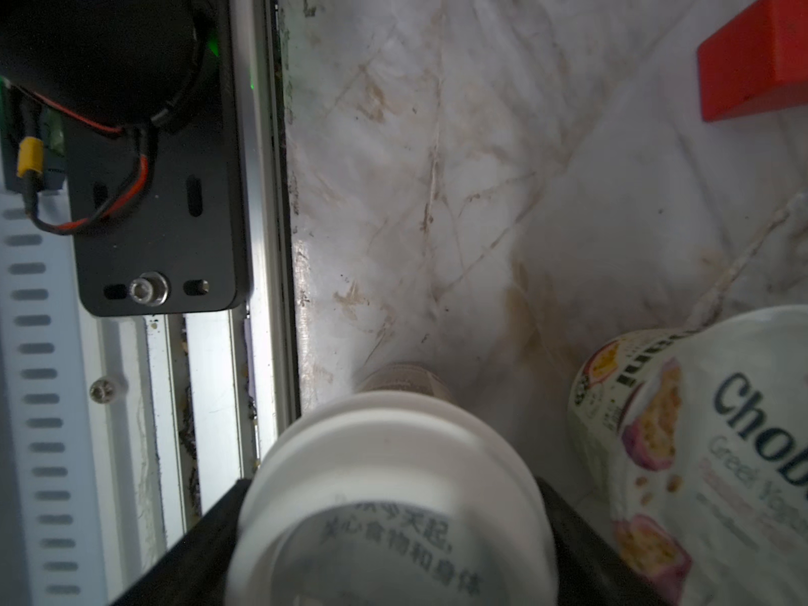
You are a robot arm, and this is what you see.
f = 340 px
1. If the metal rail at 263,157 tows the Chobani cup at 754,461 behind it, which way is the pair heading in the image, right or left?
Left
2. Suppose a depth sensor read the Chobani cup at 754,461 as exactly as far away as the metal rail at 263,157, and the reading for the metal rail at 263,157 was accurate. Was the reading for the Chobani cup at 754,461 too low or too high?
Too high
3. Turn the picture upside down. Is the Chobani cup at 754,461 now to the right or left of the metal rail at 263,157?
Left
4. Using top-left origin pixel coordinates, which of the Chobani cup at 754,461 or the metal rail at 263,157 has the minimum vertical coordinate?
The metal rail
